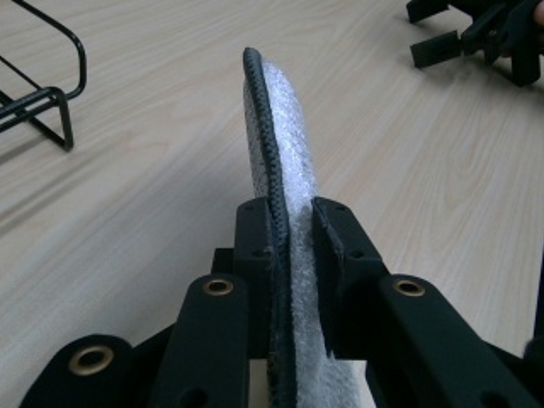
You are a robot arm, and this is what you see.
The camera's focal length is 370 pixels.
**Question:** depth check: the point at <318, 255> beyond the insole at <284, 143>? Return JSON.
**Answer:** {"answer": false}

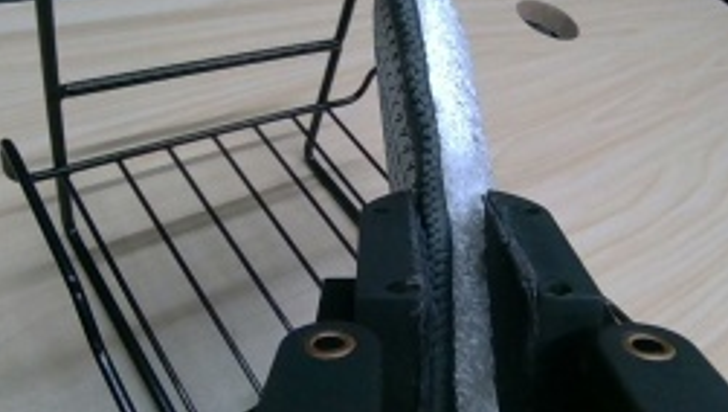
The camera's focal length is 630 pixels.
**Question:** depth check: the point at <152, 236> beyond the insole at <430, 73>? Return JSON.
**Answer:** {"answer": true}

